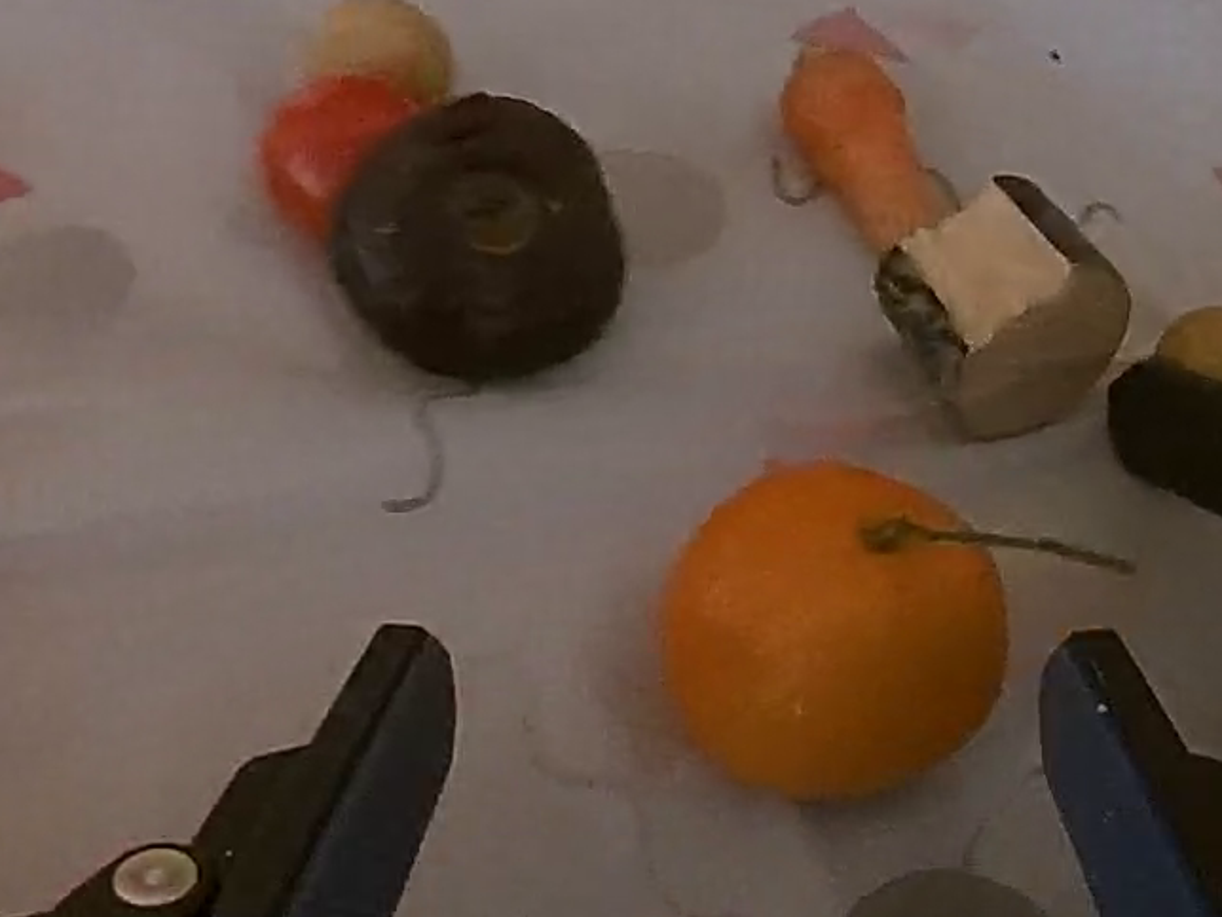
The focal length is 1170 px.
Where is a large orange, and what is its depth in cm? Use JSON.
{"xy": [835, 629], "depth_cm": 12.0}
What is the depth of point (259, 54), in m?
0.21
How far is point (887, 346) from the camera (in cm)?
18.6
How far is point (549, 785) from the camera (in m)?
0.13
